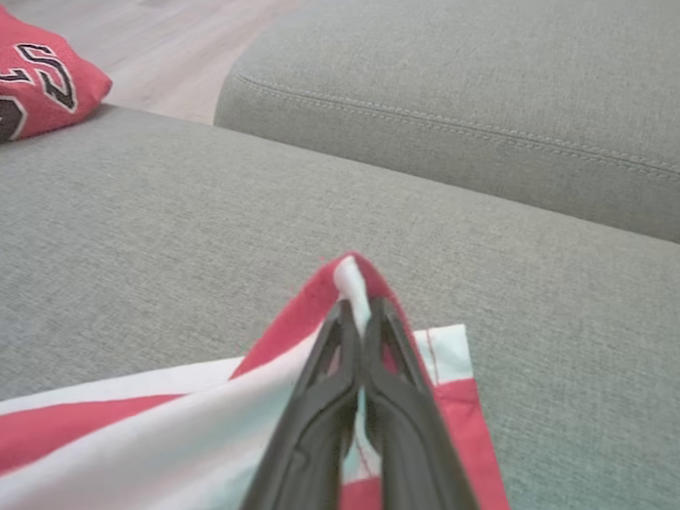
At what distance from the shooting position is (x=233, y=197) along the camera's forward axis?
0.245 meters

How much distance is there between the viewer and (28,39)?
1.092 ft

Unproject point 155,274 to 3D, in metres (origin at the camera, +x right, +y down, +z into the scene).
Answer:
(-0.075, 0.008, 0.199)

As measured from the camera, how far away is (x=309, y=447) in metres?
0.068

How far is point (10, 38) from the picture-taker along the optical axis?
32.3 cm

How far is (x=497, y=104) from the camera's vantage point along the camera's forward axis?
373 millimetres

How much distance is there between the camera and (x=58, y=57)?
1.079ft

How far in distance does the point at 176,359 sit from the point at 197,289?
0.034m

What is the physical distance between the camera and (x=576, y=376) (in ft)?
0.519

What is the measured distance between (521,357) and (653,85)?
0.316 m

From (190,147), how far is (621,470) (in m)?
0.270

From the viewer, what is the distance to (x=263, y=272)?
19.9cm

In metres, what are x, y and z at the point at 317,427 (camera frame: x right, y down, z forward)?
(-0.003, 0.026, 0.071)

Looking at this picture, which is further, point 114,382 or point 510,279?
point 510,279

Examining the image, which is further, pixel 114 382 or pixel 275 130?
pixel 275 130

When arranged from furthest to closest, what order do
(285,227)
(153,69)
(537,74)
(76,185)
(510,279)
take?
(153,69)
(537,74)
(76,185)
(285,227)
(510,279)

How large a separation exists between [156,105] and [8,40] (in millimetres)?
833

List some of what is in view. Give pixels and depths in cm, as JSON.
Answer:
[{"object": "grey upholstered sofa seat", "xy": [23, 208], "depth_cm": 24.0}]
